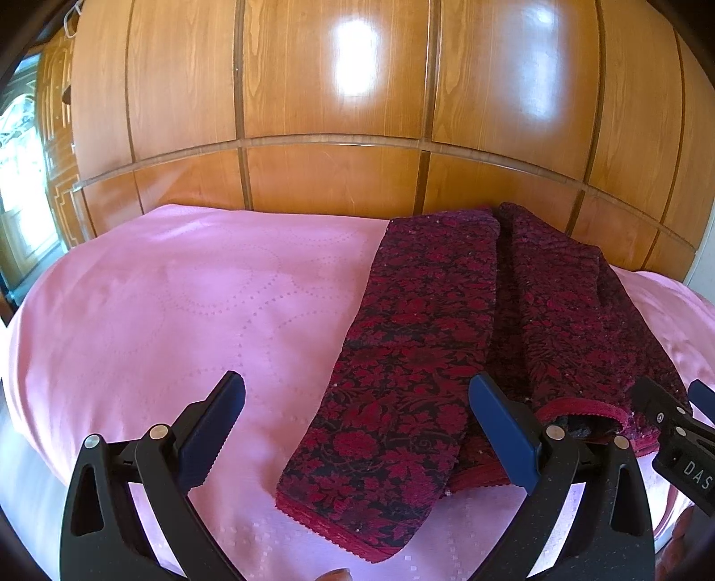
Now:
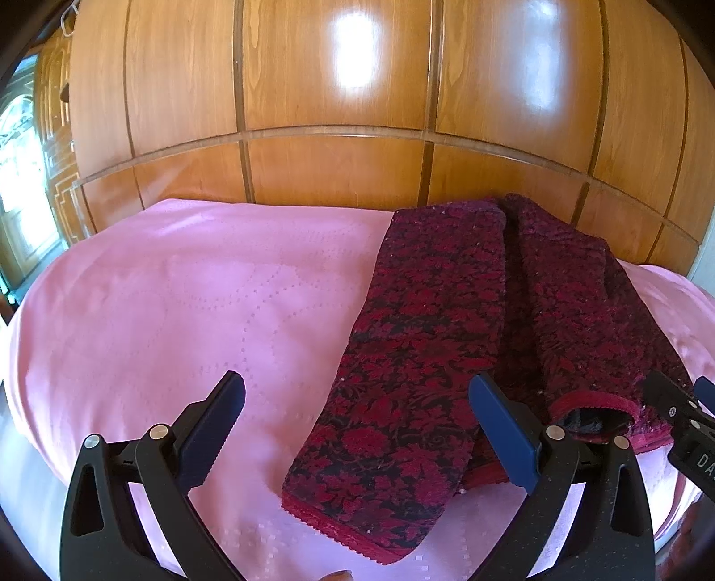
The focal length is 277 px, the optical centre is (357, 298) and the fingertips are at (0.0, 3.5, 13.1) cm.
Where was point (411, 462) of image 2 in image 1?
[398, 465]
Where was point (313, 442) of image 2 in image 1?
[306, 444]
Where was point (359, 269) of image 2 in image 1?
[353, 277]
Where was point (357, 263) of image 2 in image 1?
[352, 270]
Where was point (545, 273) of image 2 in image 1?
[537, 282]
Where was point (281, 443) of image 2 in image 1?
[276, 445]
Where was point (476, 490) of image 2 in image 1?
[462, 493]
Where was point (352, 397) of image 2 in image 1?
[344, 401]
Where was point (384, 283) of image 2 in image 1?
[377, 291]
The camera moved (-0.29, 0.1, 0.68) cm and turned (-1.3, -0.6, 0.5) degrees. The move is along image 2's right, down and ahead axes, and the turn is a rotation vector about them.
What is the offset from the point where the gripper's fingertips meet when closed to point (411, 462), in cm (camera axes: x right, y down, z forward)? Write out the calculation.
Same point in image 1: (398, 465)
Lens distortion: too large to triangulate
Depth ≈ 13.1 cm
Right of the camera ≈ 3.0 cm
Down from the camera ≈ 9.0 cm
Offset = (right, down, depth) − fingertips = (3.0, 9.0, 13.1) − (0.0, 3.5, 13.1) = (3.0, 5.5, 0.0) cm
Would closing now pinch that exact spot? no
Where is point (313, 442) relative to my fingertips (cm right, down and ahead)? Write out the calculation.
Same point in image 1: (306, 444)
Lens distortion: too large to triangulate
Depth ≈ 15.4 cm
Right of the camera ≈ -2.7 cm
Down from the camera ≈ 8.9 cm
Offset = (right, down, depth) − fingertips = (-2.7, 8.9, 15.4) − (0.0, 3.5, 13.1) = (-2.7, 5.4, 2.3) cm
Would closing now pinch that exact spot? no
